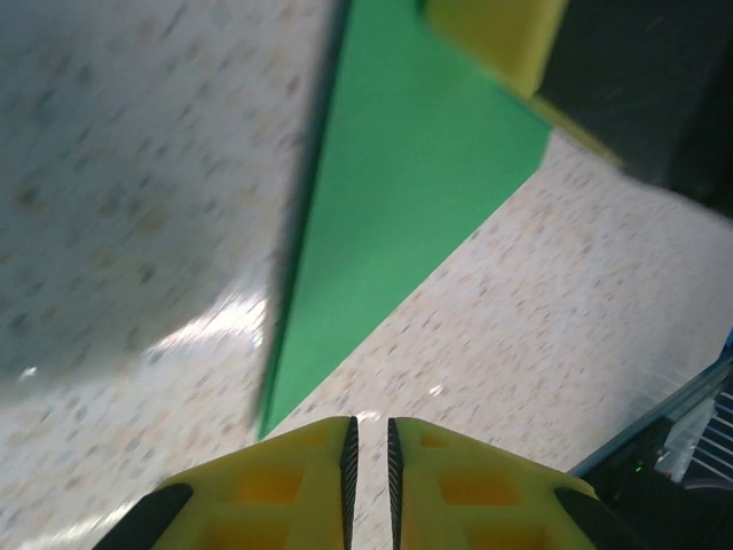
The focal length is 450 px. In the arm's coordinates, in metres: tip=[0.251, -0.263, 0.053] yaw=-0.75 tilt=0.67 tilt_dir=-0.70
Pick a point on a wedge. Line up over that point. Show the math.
Wedge: at (401, 196)
Where the gripper would land: (276, 345)
Offset right in the image ≈ 0.043 m
Offset up in the image ≈ 0.035 m
Image right, in the arm's axes = (cos(yaw), sin(yaw)) = (cos(-0.75), sin(-0.75)) = (0.732, -0.682)
Image up, in the arm's axes = (-sin(yaw), cos(yaw)) = (0.682, 0.732)
Move = offset right · image right + offset up · image up = 0.043 · (0.732, -0.682) + 0.035 · (0.682, 0.732) = (0.055, -0.004) m
Target = tip + move = (0.251, -0.263) + (0.055, -0.004) = (0.306, -0.267) m
Length of the move = √(0.055² + (-0.004)²) = 0.055 m
Lined up before the move (within 0.02 m)? 0.055 ≥ 0.02, so no
